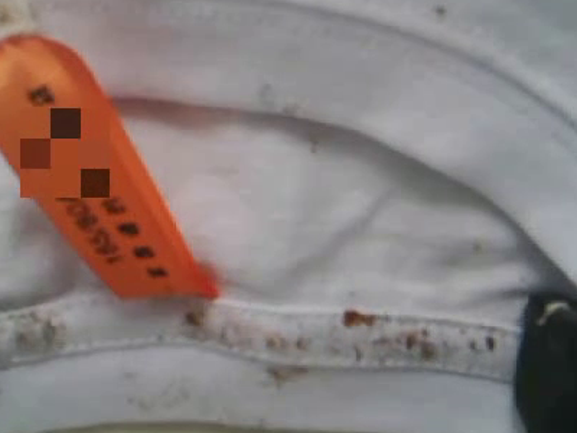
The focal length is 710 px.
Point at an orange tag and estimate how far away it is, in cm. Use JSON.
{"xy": [48, 116], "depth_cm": 10.0}
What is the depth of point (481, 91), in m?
0.11
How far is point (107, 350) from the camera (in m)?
0.13
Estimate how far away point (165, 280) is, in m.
0.12
